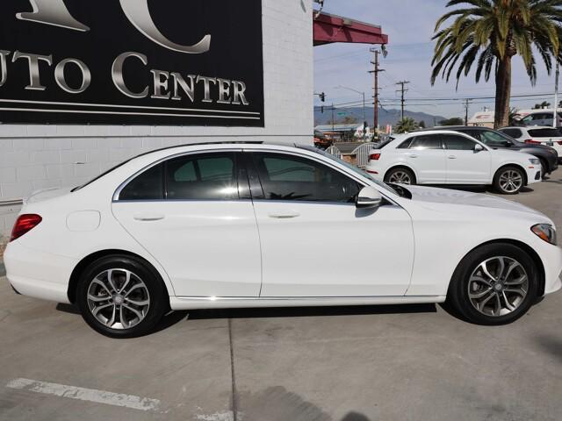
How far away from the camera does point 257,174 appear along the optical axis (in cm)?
385

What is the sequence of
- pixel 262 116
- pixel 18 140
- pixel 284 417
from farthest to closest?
pixel 262 116
pixel 18 140
pixel 284 417

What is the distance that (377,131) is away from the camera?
5547 cm

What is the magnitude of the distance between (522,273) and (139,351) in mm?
3130

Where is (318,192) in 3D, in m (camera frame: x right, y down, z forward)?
(0.30, -0.15, 3.82)

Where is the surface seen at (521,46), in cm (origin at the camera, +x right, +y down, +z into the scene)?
(914, -623, 1802)

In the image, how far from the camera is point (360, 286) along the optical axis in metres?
3.78

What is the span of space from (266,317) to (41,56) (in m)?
5.49

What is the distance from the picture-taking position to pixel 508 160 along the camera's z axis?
11227 mm

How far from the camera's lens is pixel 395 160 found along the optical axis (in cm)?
1132

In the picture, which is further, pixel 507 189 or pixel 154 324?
pixel 507 189

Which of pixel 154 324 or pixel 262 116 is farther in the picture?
pixel 262 116

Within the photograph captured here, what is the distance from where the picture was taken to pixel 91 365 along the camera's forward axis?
3.47 meters

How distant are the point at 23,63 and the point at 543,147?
13.3 meters

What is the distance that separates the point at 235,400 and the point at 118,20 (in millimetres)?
7102

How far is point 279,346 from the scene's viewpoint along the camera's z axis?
145 inches

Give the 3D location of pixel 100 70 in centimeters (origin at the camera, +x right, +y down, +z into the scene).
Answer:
(-298, -231, 782)

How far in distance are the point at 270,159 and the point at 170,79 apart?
226 inches

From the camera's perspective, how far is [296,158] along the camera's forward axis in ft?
13.0

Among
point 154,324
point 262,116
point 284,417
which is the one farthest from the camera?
point 262,116

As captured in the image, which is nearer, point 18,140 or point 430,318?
point 430,318

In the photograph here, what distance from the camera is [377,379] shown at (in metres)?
3.19

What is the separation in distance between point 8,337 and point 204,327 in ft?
5.38
